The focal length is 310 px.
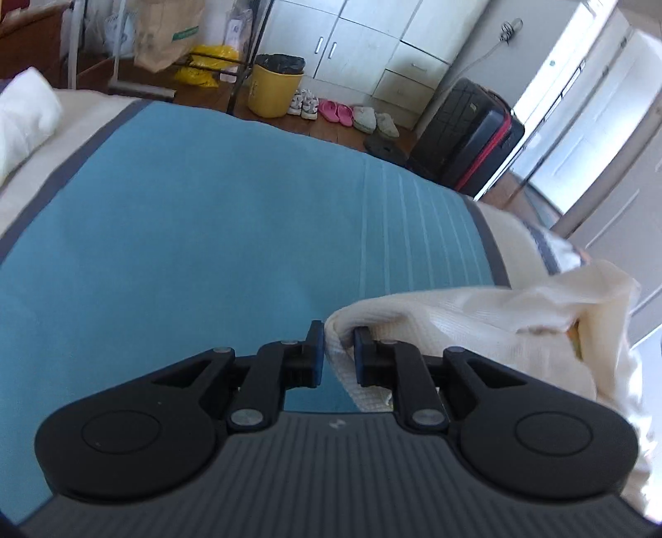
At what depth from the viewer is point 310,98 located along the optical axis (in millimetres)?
1370

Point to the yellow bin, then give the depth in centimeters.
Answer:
[275,89], 111.9 centimeters

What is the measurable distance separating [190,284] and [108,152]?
211mm

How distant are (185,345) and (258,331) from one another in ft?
0.174

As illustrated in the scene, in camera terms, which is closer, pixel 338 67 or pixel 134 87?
pixel 134 87

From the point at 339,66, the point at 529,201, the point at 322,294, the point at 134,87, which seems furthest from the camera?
the point at 529,201

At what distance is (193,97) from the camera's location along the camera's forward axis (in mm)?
1145

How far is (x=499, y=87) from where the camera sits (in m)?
1.089

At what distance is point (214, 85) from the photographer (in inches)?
48.70

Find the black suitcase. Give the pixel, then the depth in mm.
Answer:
[468,137], 951 mm

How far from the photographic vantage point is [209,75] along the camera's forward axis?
3.948 ft

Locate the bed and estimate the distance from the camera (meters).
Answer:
[186, 232], 0.243 meters

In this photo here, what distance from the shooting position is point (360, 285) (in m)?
0.270

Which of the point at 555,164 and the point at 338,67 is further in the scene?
the point at 555,164

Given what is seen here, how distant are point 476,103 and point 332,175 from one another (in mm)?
890

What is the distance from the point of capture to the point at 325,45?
127.7 centimetres

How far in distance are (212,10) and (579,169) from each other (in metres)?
2.988

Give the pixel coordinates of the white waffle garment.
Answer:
(476, 327)

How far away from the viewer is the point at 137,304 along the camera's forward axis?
19.0cm

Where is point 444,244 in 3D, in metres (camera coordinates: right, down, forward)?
(0.131, -0.022, 0.354)

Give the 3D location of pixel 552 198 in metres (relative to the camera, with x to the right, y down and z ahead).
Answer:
(2.015, -0.598, 2.310)
